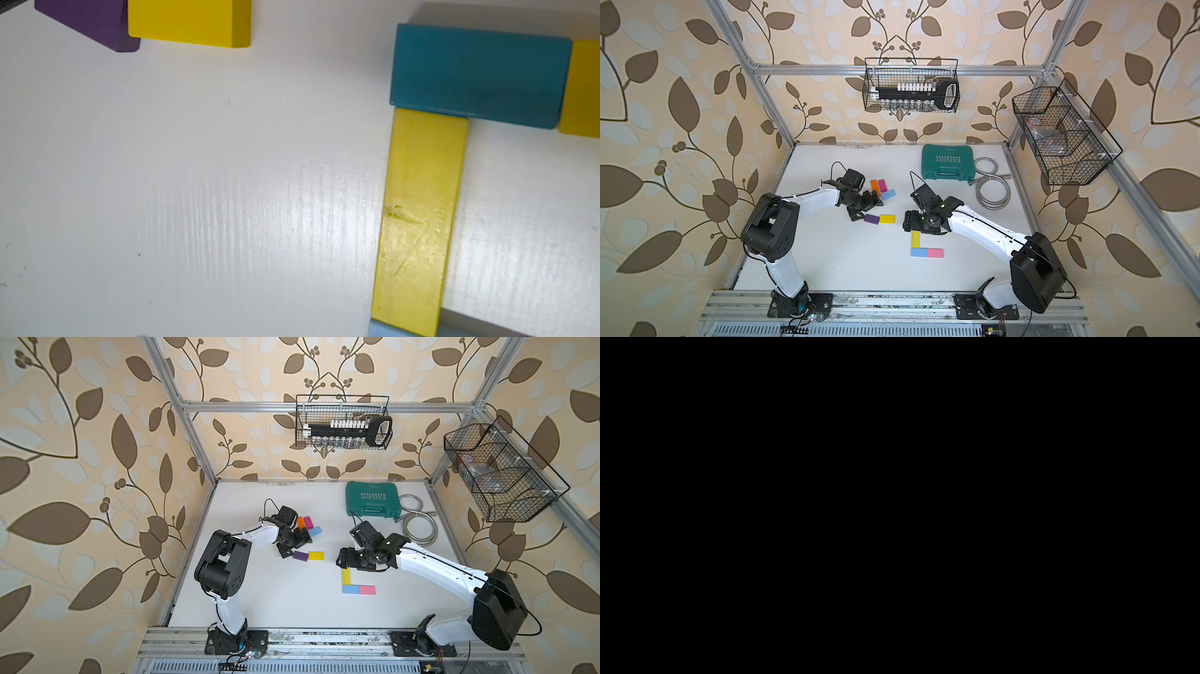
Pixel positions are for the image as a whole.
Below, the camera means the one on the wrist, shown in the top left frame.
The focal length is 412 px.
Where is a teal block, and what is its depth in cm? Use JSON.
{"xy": [481, 73], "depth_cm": 14.8}
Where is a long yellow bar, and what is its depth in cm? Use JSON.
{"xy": [420, 220], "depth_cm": 16.9}
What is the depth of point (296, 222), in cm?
19.9
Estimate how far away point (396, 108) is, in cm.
16.4
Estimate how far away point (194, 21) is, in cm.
18.6
